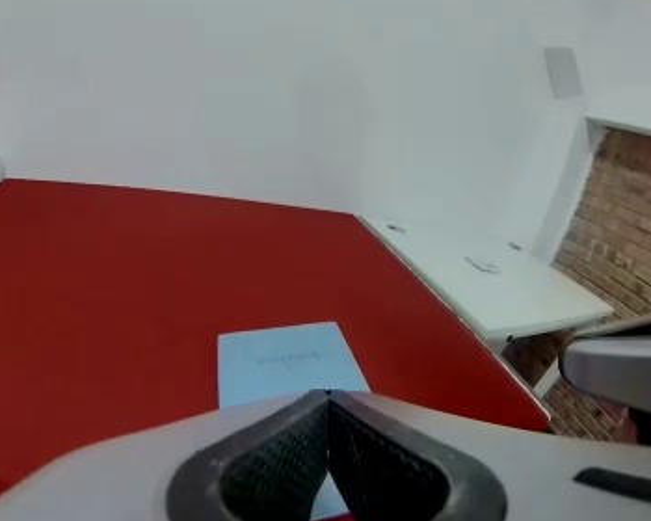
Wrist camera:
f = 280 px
<question>Say the depth of the surface at 372,131. [metres] A rough figure will do.</question>
<answer>It's about 0.86m away.</answer>
<question>Work out which of the notebook and the surface at 529,118 is closer to the camera. It may not be in the frame, in which case answer 'missing'.</question>
<answer>The notebook sits closer.</answer>
